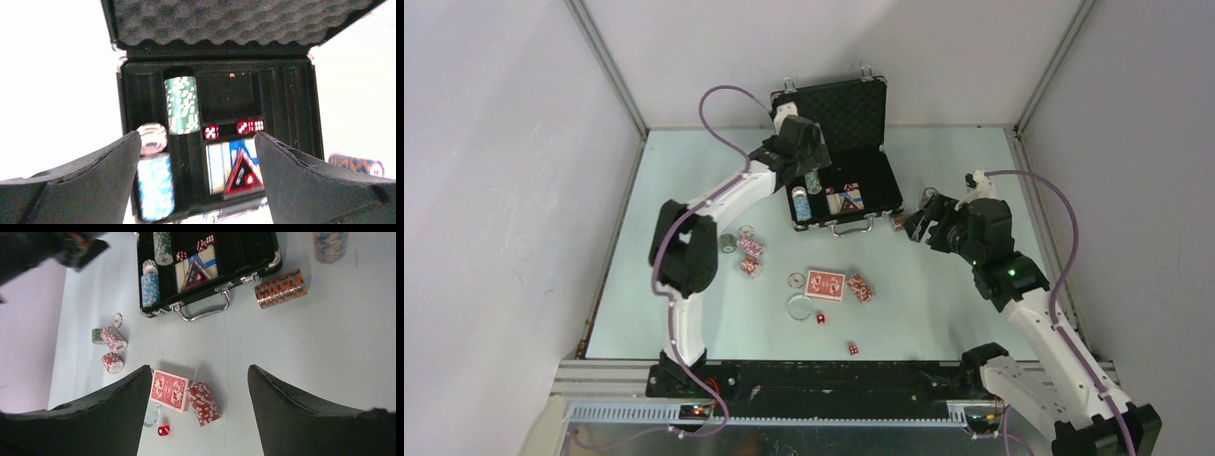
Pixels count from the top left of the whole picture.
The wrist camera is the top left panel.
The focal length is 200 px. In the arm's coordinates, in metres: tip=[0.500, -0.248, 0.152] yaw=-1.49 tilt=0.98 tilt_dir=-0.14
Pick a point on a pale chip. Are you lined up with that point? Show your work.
Pale chip: at (152, 138)
Going straight down, the gripper lands at: (171, 131)
Gap right in the image ≈ -0.023 m
Gap up in the image ≈ -0.008 m
Image right, in the arm's axes = (cos(yaw), sin(yaw)) = (cos(-1.49), sin(-1.49)) = (0.081, -0.997)
Image up, in the arm's axes = (-sin(yaw), cos(yaw)) = (0.997, 0.081)
Move = gap right × image right + gap up × image up = -0.023 × (0.081, -0.997) + (-0.008) × (0.997, 0.081) = (-0.010, 0.022) m
Target = tip + move = (0.500, -0.248) + (-0.010, 0.022) = (0.490, -0.226) m
Length of the move = √((-0.010)² + 0.022²) = 0.024 m
Lined up (within 0.02 m)? 0.024 ≥ 0.02, so no
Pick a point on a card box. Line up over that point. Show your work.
Card box: at (217, 167)
Going straight down, the gripper lands at: (171, 131)
Gap right in the image ≈ 0.065 m
Gap up in the image ≈ -0.049 m
Image right, in the arm's axes = (cos(yaw), sin(yaw)) = (cos(-1.49), sin(-1.49)) = (0.081, -0.997)
Image up, in the arm's axes = (-sin(yaw), cos(yaw)) = (0.997, 0.081)
Move = gap right × image right + gap up × image up = 0.065 × (0.081, -0.997) + (-0.049) × (0.997, 0.081) = (-0.044, -0.069) m
Target = tip + move = (0.500, -0.248) + (-0.044, -0.069) = (0.456, -0.317) m
Length of the move = √((-0.044)² + (-0.069)²) = 0.082 m
Lined up already (within 0.02 m)? 0.082 ≥ 0.02, so no
